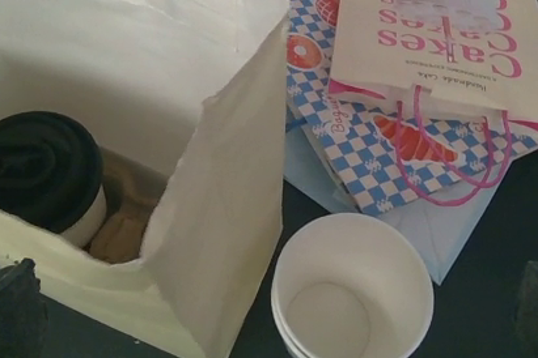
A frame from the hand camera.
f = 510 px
What's the left-right separation from the fingertips to the bag at column 4, row 13?
=> Left: 166 millimetres.
Is the takeout coffee cup at column 351, row 288 left or right of the gripper, and by how much?
=> Right: 57 millimetres.
Is the takeout coffee cup at column 351, row 288 beyond where the jaws end up after a 90 millimetres advance along their pointing direction?
=> Yes.
